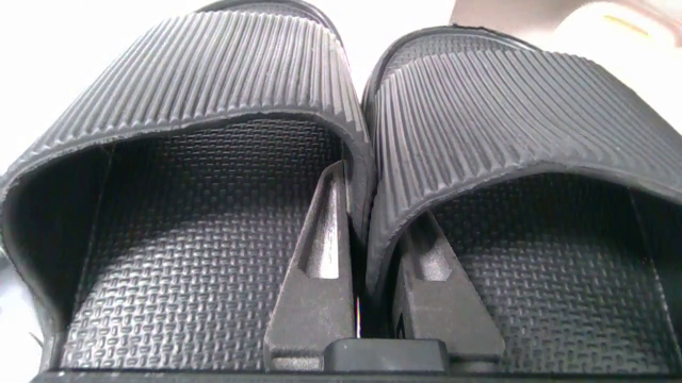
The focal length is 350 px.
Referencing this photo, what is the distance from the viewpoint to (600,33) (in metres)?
0.380

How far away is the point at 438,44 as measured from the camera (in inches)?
6.11

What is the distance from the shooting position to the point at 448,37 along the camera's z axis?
0.160 m
